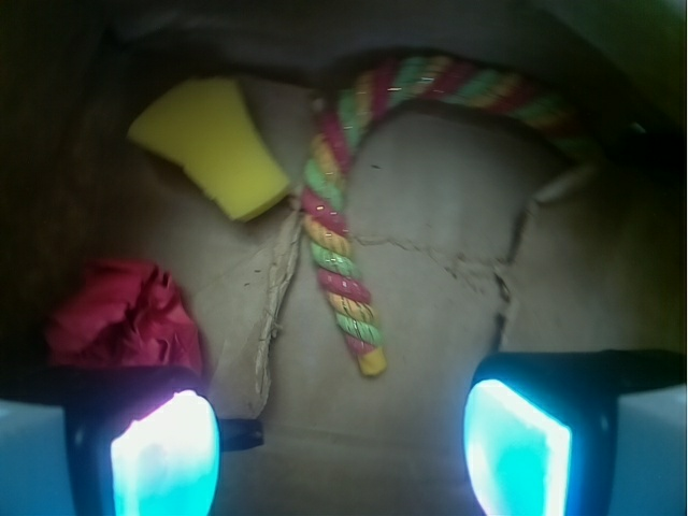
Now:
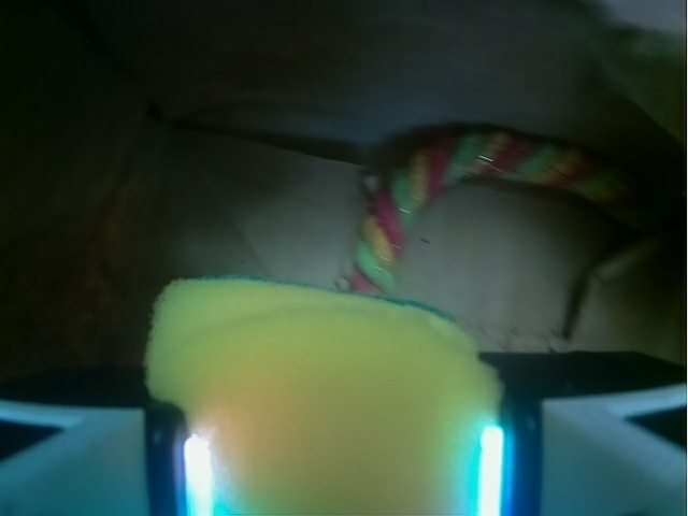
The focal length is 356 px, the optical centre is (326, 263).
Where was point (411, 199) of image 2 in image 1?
[355, 116]
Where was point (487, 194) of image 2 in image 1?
[435, 122]
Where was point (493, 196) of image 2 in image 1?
[441, 124]
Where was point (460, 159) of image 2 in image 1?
[403, 80]
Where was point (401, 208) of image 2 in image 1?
[346, 125]
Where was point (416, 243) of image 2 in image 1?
[365, 167]
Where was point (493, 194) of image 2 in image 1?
[441, 122]
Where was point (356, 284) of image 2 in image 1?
[303, 200]
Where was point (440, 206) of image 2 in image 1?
[389, 133]
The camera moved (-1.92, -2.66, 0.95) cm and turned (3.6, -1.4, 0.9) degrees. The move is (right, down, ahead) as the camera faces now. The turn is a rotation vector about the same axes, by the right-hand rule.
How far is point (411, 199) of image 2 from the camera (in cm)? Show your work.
In image 1: (355, 116)
Lens distortion: small
Corrected for the turn = (355, 116) rotated by (-3.6, 1.4, -0.9) degrees = (361, 141)
Parallax in y = 141 - 199 = -58 px
Pixels from centre = 141 - 263 = -122 px
Depth = (focal length * move down - pixels from centre * move ahead) / parallax = (356 * (-2.66) - (-122) * 0.95) / (-58) = (-946.96 - (-115.9)) / (-58) = -831.06 / (-58) = 14.3 cm
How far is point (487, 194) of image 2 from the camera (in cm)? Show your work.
In image 1: (435, 122)
Lens distortion: small
Corrected for the turn = (435, 122) rotated by (-3.6, 1.4, -0.9) degrees = (440, 145)
Parallax in y = 145 - 194 = -49 px
Pixels from centre = 145 - 263 = -118 px
Depth = (focal length * move down - pixels from centre * move ahead) / parallax = (356 * (-2.66) - (-118) * 0.95) / (-49) = (-946.96 - (-112.1)) / (-49) = -834.86 / (-49) = 17.0 cm
